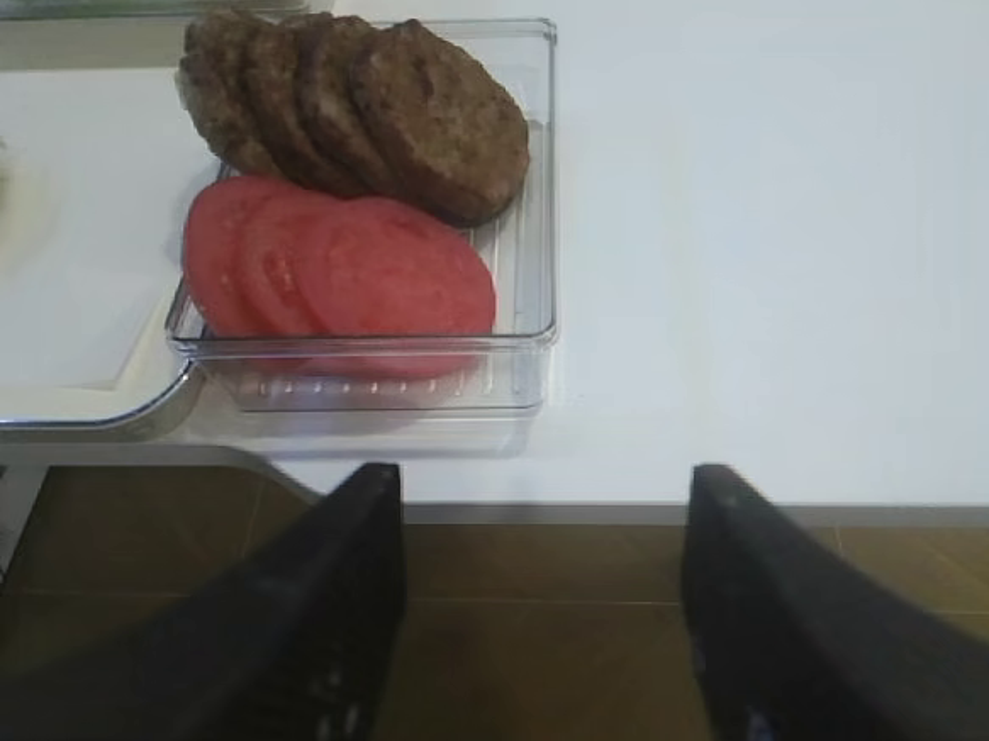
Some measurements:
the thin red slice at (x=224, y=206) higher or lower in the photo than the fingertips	higher
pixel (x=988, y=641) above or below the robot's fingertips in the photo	below
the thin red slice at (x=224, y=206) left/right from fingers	left 11.5 centimetres
